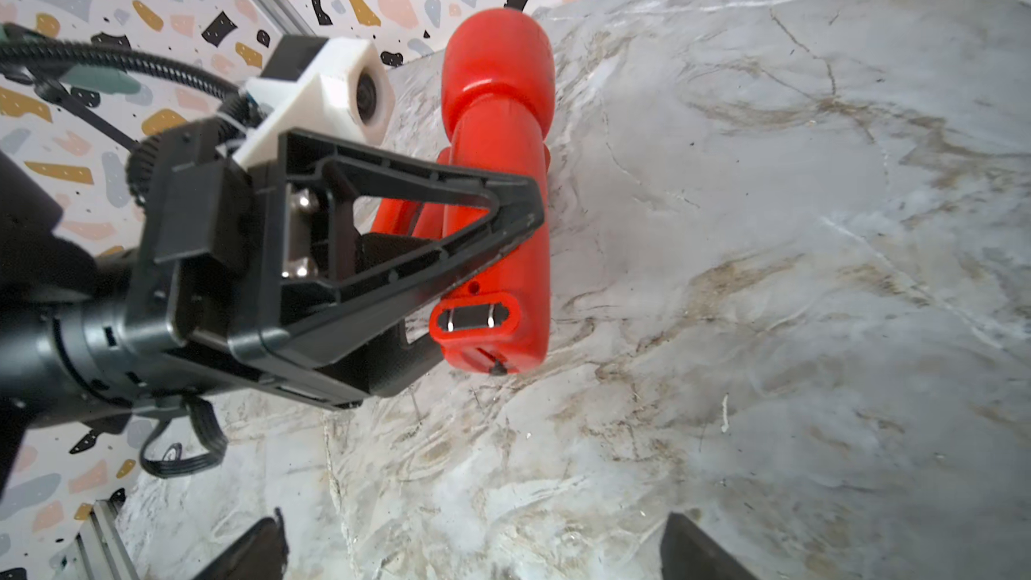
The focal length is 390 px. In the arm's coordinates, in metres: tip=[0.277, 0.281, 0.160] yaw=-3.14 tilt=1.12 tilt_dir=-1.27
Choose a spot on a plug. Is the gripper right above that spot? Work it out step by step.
Plug: at (475, 320)
Spot straight below the gripper: (617, 562)
Offset right in the picture: about 0.008 m, ignoring height (the point only appears left of the landing spot because of the viewpoint)
Offset up in the picture: about 0.049 m
Picture right, in the arm's axes = (cos(yaw), sin(yaw)) = (cos(-3.14), sin(-3.14)) = (-1.000, -0.002)
Picture up, in the arm's axes = (-sin(yaw), cos(yaw)) = (0.002, -1.000)
Move = offset right * picture right + offset up * picture up = 0.008 * (-1.000, -0.002) + 0.049 * (0.002, -1.000) = (-0.008, -0.049) m
Target = tip + move = (0.277, 0.281) + (-0.008, -0.049) = (0.269, 0.232) m
Length of the move = sqrt((-0.008)^2 + (-0.049)^2) = 0.050 m
Lined up (within 0.02 m)? 0.050 >= 0.02, so no
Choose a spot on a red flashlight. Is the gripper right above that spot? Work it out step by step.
Red flashlight: at (495, 153)
Spot straight below the gripper: (617, 562)
Offset right in the picture: about 0.019 m, ignoring height (the point only appears left of the landing spot because of the viewpoint)
Offset up in the picture: about 0.101 m
Picture right, in the arm's axes = (cos(yaw), sin(yaw)) = (cos(-3.14), sin(-3.14)) = (-1.000, -0.002)
Picture up, in the arm's axes = (-sin(yaw), cos(yaw)) = (0.002, -1.000)
Move = offset right * picture right + offset up * picture up = 0.019 * (-1.000, -0.002) + 0.101 * (0.002, -1.000) = (-0.019, -0.101) m
Target = tip + move = (0.277, 0.281) + (-0.019, -0.101) = (0.258, 0.180) m
Length of the move = sqrt((-0.019)^2 + (-0.101)^2) = 0.103 m
Lined up (within 0.02 m)? 0.103 >= 0.02, so no
